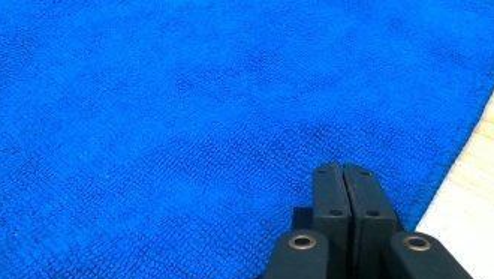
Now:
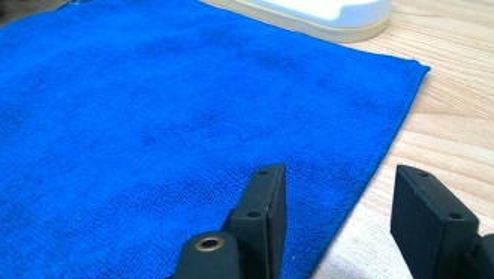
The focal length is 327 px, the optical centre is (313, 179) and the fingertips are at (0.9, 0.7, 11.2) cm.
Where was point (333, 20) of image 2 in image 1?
out of view
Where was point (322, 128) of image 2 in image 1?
[397, 81]
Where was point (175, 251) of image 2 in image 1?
[226, 229]
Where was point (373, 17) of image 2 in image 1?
out of view
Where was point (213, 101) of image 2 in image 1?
[261, 39]
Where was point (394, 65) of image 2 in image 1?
[486, 5]
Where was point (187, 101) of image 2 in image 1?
[230, 38]
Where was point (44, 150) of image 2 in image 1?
[62, 89]
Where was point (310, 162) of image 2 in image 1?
[387, 124]
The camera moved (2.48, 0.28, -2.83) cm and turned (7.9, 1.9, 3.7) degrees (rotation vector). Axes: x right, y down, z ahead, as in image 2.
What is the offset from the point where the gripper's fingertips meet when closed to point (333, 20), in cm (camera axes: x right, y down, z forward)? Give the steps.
Same point in image 1: out of view, so can't triangulate
Estimated depth ≈ 21.5 cm
Right of the camera = (x - centre x) · depth / focal length = (333 - 313) · 21.5 / 327 = 1.3 cm
Down from the camera = (y - centre y) · depth / focal length = (20 - 179) · 21.5 / 327 = -10.5 cm
Offset = (right, down, depth) - fingertips = (1.3, -10.5, 21.5) - (0.9, 0.7, 11.2) = (0.4, -11.2, 10.3) cm
Would closing now pinch that exact spot? no
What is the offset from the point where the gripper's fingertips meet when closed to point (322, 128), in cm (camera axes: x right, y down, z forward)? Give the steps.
Same point in image 1: (397, 81)
Lens distortion: small
With the camera's turn undone = (397, 81) rotated by (-7.9, -1.9, -3.7) degrees = (378, 124)
Shift in x = 378 - 322 = 56 px
Pixels from centre = 378 - 313 = 65 px
Depth = (focal length · move right - pixels from centre · move ahead) / shift = (327 · 2.48 - 65 · (-2.83)) / 56 = (810.96 - (-183.95)) / 56 = 994.91 / 56 = 17.8 cm
Right of the camera = (x - centre x) · depth / focal length = (322 - 313) · 17.8 / 327 = 0.5 cm
Down from the camera = (y - centre y) · depth / focal length = (128 - 179) · 17.8 / 327 = -2.8 cm
Offset = (right, down, depth) - fingertips = (0.5, -2.8, 17.8) - (0.9, 0.7, 11.2) = (-0.4, -3.5, 6.6) cm
Would closing now pinch that exact spot? no
